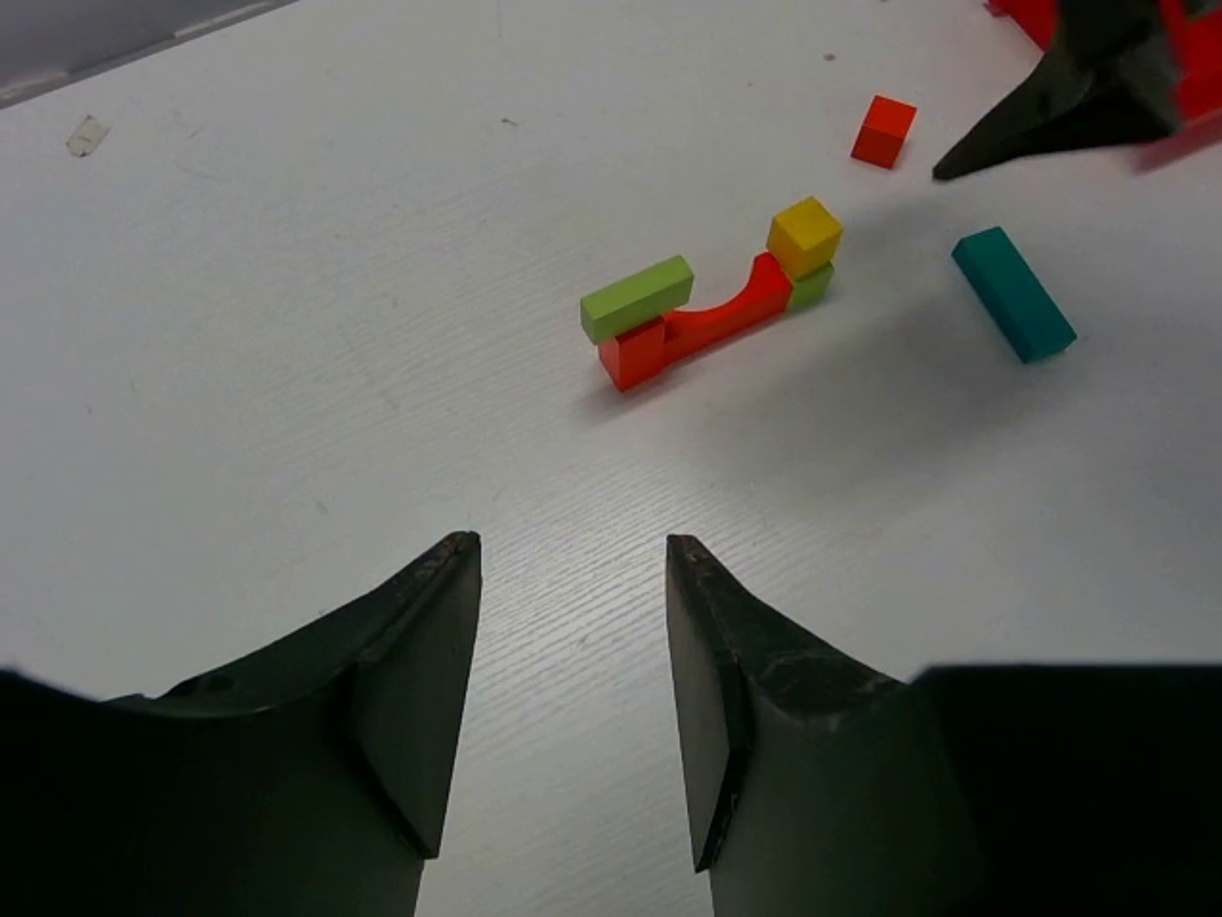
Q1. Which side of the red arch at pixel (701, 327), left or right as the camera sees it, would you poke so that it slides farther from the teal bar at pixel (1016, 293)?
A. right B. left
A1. A

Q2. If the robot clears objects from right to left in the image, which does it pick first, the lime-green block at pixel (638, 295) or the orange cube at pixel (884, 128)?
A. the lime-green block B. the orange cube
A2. B

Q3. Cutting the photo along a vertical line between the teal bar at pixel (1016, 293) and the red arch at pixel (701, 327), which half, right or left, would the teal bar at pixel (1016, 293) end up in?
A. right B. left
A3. A

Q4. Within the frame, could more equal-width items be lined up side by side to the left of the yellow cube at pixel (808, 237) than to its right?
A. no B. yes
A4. B

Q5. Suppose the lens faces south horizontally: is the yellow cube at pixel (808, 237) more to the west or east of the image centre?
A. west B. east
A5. A

